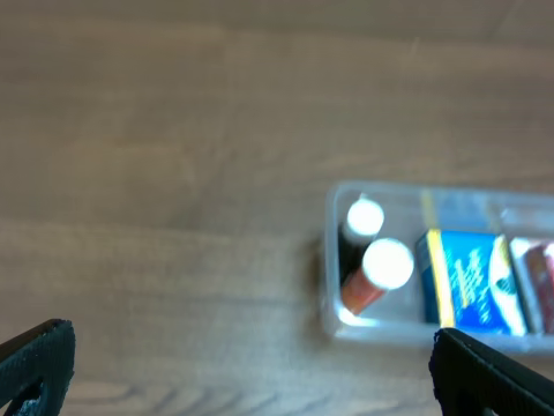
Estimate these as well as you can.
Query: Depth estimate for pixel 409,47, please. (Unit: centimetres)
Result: 61.2 centimetres from the camera.
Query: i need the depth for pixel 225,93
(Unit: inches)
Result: About 20.8 inches from the camera.
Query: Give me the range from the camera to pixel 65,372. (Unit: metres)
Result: Roughly 0.089 metres from the viewpoint.
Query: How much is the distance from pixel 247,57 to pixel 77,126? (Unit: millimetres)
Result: Straight line: 265 millimetres.
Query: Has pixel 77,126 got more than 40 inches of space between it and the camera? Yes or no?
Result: no
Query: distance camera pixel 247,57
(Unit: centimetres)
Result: The camera is 56.8 centimetres from pixel 247,57.
